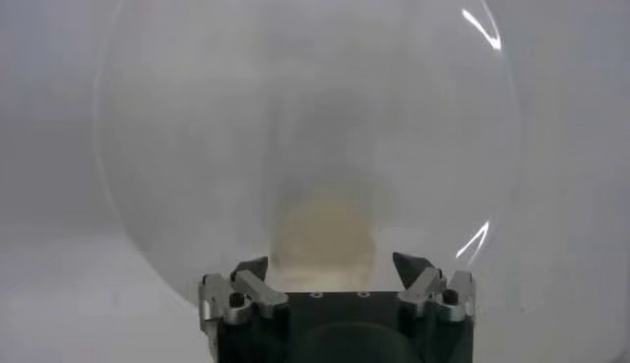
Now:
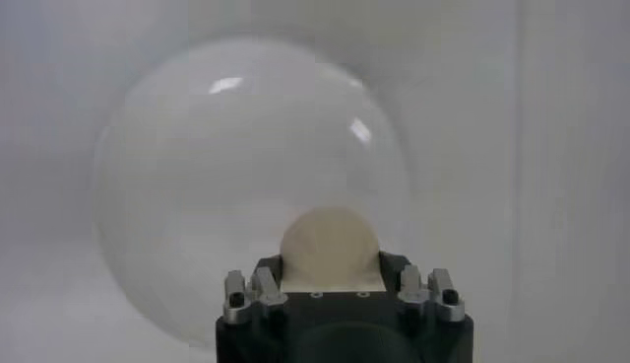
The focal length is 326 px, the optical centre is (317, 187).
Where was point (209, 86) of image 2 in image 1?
out of view
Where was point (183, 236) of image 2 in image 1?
[223, 183]
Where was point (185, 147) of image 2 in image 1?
[222, 58]
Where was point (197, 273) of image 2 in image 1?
[242, 234]
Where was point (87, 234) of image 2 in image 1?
[92, 180]
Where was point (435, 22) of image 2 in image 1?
out of view
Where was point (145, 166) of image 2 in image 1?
[168, 82]
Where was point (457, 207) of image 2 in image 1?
[566, 152]
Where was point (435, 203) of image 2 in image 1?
[541, 146]
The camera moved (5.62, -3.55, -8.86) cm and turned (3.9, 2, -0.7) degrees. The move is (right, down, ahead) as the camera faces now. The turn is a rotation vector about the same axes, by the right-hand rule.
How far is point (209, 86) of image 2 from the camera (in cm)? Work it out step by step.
Same point in image 1: out of view, so can't triangulate
Estimated depth ~ 31.3 cm
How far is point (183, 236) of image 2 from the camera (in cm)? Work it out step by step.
Same point in image 1: (223, 183)
Lens distortion: small
Without the rotation = (223, 183) rotated by (-3.9, -2, 0.7) degrees = (210, 204)
Disparity in y = 204 - 236 = -32 px
Pixels from centre = 204 - 187 = 17 px
Depth = (focal length * move down - pixels from centre * move ahead) / disparity = (326 * (-3.55) - 17 * (-8.86)) / (-32) = (-1157.3 - (-150.62)) / (-32) = -1006.68 / (-32) = 31.5 cm
